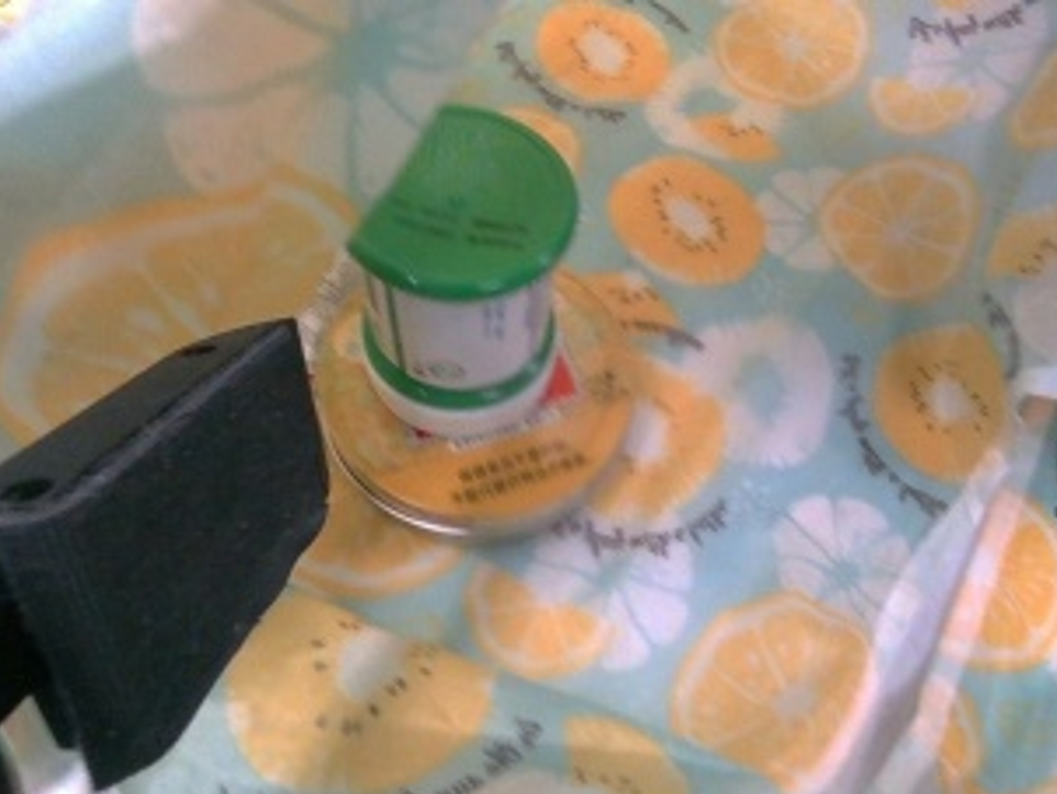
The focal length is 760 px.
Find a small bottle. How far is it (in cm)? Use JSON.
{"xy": [460, 239], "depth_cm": 12.4}
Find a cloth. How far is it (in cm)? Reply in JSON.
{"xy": [810, 645], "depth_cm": 17.4}
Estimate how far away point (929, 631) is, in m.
0.19
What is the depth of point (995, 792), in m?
0.17
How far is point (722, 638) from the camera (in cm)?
17.3
